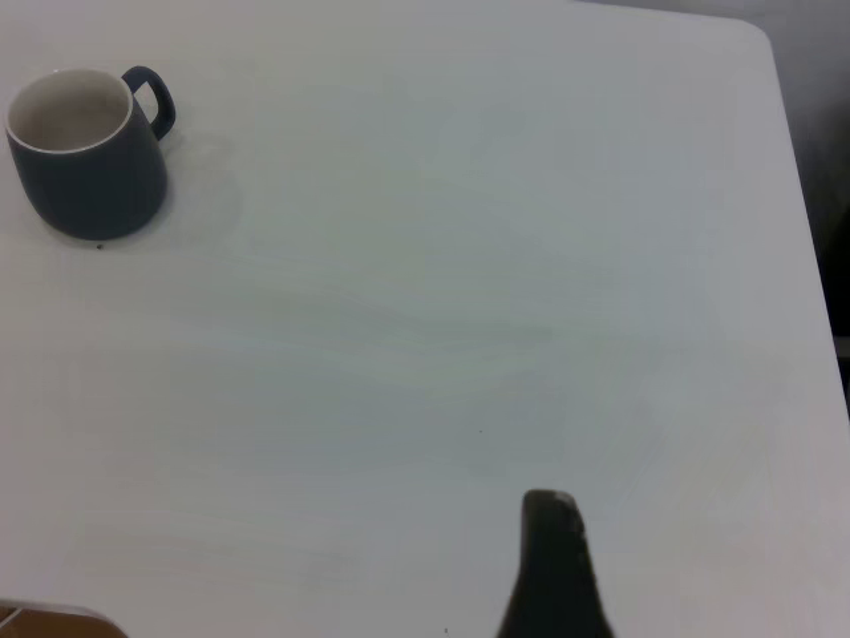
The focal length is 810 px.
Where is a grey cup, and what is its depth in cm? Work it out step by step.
Position in the image: (85, 168)
Edge pixels: (88, 70), (95, 241)
Size in pixels = √((95 - 88)² + (241 - 70)²) = 171 px
Actual size ≈ 11.6 cm
Distance = focal length · actual size / size in pixels = 810 · 11.6 / 171 = 54.9 cm
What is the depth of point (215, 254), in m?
0.584
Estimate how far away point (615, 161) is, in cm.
64.4
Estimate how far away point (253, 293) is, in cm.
56.8
